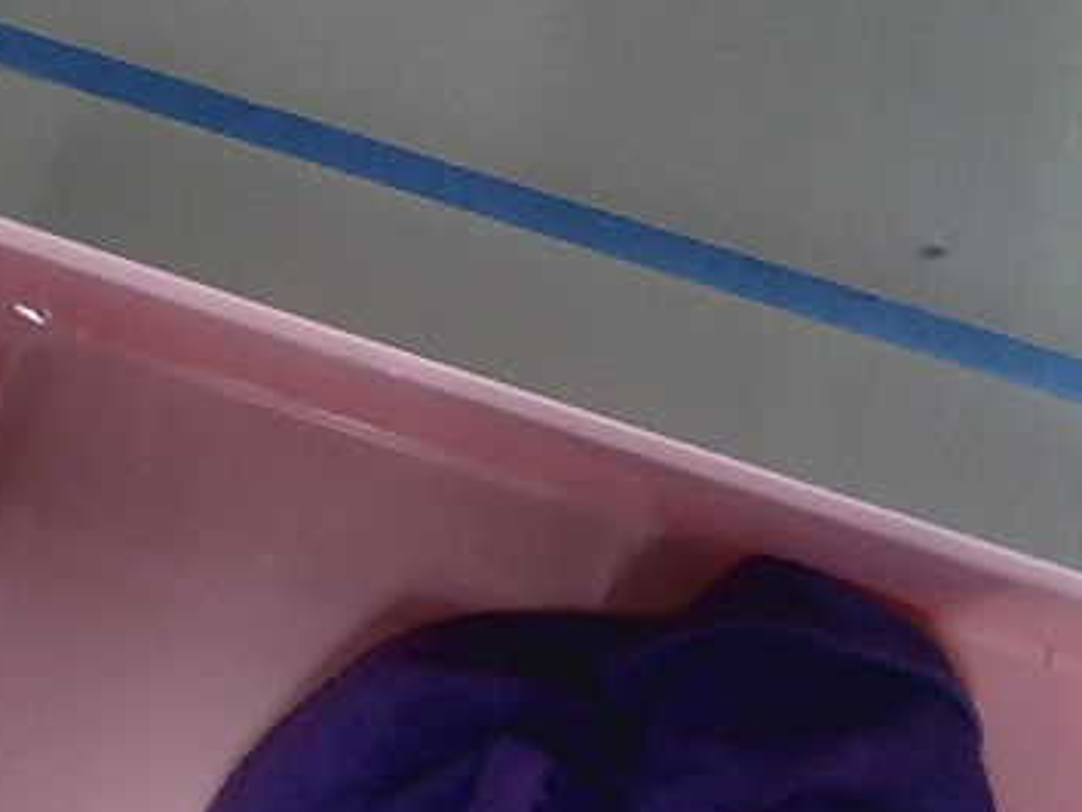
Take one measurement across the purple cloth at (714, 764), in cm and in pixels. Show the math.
Physical size ≈ 16.1 cm
Edge pixels: (240, 764), (979, 764)
Size in the image = 979 − 240 = 739 px
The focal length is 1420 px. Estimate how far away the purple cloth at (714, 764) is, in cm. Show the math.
Depth = focal length × physical size / size in the image = 1420 × 16.1 / 739 = 30.9 cm
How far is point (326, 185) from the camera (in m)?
0.343
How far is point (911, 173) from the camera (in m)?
0.354
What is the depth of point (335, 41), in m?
0.350
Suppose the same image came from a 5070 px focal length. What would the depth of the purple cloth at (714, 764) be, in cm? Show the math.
Depth = focal length × physical size / size in the image = 5070 × 16.1 / 739 = 110.5 cm
